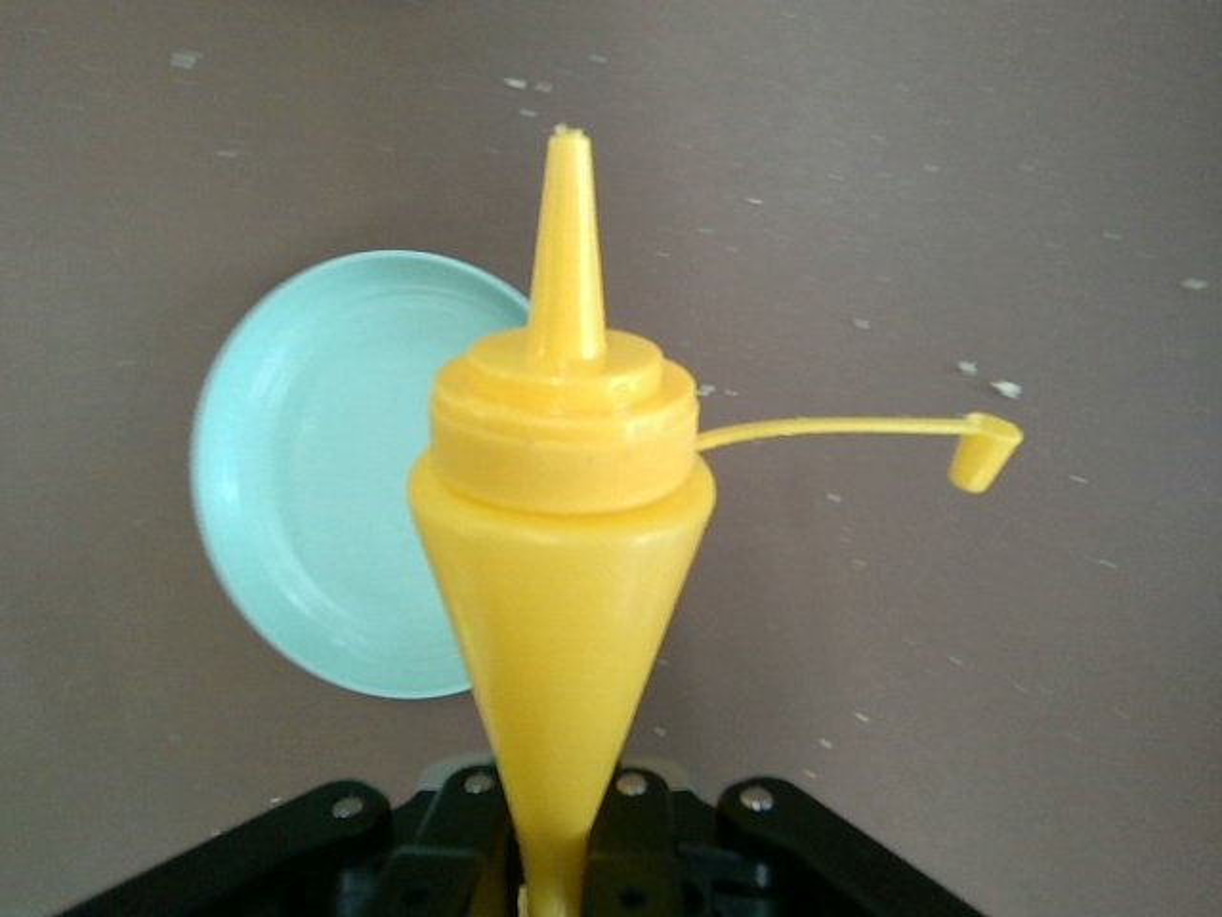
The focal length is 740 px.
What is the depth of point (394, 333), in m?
0.342
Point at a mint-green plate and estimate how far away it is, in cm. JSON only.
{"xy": [312, 415], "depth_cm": 35.5}
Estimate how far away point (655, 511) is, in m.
0.092
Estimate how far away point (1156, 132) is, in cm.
28.4
